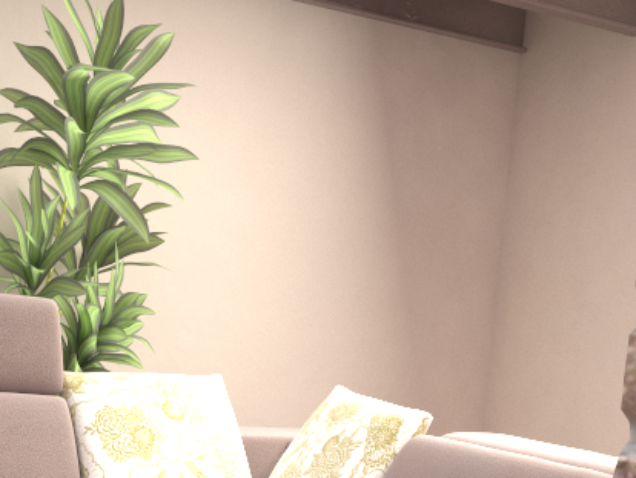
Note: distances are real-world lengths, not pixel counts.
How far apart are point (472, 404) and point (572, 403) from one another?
55cm

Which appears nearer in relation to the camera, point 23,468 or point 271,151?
point 23,468

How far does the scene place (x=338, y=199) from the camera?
214 inches

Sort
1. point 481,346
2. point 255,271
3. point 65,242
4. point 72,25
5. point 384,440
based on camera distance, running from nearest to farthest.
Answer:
1. point 384,440
2. point 65,242
3. point 72,25
4. point 255,271
5. point 481,346

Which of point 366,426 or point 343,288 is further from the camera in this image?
point 343,288

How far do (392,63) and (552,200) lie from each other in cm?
79

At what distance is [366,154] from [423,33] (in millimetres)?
512

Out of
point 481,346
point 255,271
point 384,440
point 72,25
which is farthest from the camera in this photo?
point 481,346

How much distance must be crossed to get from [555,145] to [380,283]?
2.82 feet

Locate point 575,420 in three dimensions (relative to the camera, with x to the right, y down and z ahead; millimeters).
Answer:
(984, 672, 5321)

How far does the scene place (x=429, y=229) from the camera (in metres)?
5.66

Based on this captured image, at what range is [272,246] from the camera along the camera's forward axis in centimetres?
530

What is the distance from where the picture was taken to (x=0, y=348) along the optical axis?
3.82 m

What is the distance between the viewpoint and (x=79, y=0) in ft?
16.2

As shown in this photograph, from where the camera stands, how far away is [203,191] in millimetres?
5162

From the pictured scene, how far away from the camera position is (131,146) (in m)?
4.16

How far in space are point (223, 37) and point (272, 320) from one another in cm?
98

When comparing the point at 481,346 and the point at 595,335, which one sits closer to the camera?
the point at 595,335

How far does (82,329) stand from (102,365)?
0.80ft

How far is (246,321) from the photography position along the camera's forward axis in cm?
525

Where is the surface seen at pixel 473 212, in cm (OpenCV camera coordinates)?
(62, -10, 577)

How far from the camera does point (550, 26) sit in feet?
18.8

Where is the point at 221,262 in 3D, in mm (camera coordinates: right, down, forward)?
(-343, 90, 5199)
